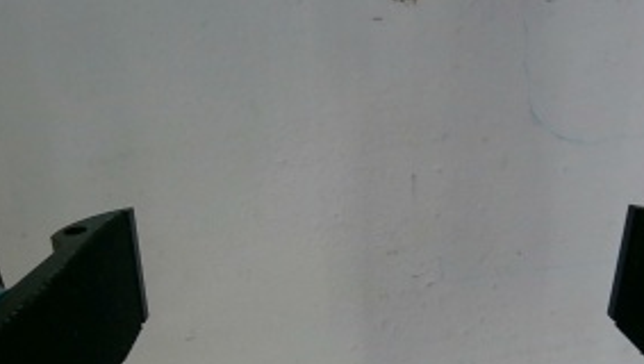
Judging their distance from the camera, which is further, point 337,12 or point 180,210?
point 180,210

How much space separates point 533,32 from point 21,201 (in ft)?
0.942

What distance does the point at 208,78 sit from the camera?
25.6 centimetres

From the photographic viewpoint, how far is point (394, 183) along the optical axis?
0.892ft

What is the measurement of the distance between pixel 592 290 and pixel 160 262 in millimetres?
253

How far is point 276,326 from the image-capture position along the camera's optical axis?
291 mm

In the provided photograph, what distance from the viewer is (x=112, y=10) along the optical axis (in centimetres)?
24.8

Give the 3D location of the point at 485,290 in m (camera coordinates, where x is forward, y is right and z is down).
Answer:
(0.288, 0.096, 0.064)

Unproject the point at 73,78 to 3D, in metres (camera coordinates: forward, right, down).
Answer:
(0.255, -0.128, -0.053)

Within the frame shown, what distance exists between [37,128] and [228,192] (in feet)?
0.345

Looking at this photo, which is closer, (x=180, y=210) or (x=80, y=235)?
(x=80, y=235)

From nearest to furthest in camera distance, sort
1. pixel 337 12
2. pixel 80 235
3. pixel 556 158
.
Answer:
pixel 80 235 → pixel 337 12 → pixel 556 158

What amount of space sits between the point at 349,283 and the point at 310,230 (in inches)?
1.54

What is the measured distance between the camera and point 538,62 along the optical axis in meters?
0.258

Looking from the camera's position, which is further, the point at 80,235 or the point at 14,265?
the point at 14,265

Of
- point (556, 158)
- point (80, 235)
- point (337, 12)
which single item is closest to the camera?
point (80, 235)

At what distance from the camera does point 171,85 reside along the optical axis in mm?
257

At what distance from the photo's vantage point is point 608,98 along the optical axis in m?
0.264

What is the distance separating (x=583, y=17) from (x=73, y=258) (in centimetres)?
26.5

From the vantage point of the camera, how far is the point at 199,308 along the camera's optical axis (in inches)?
11.31

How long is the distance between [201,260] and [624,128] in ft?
0.802

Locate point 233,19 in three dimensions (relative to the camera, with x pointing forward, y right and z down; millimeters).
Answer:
(250, -44, -81)

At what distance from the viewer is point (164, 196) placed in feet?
0.888
